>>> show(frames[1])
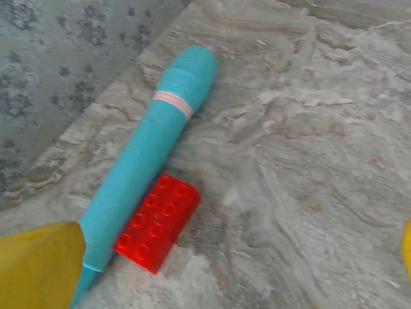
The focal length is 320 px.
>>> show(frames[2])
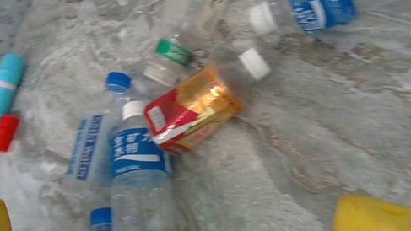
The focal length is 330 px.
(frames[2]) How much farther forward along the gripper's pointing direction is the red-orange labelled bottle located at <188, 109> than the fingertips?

20.8 cm.

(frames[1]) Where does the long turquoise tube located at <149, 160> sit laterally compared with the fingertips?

7.0 cm to the left.

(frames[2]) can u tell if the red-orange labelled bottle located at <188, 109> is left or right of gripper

Right.

